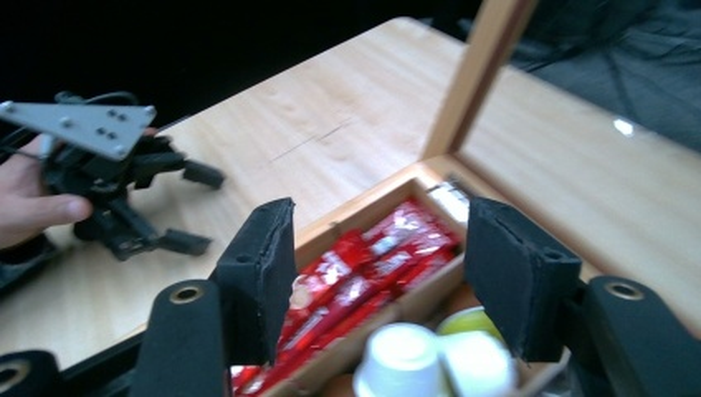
Between pixel (x=485, y=55) and pixel (x=647, y=166), what's closest to the camera?
Pixel (x=485, y=55) is nearer.
Who's closer to the camera, pixel (x=255, y=47) or pixel (x=657, y=45)?
Pixel (x=255, y=47) is nearer.
Which would the camera see as farther away: pixel (x=215, y=75) or the red sachets near (x=364, y=275)?
That would be pixel (x=215, y=75).
does pixel (x=30, y=179) sit further than 20 centimeters away from the lens
yes
Can you estimate how far the red sachets near (x=364, y=275) is from pixel (x=647, y=166), in centimeters? Round it.
Around 29 centimeters.
What's the camera depth reading for pixel (x=622, y=239), in centimeters? Round it.
I'd estimate 28 centimeters.
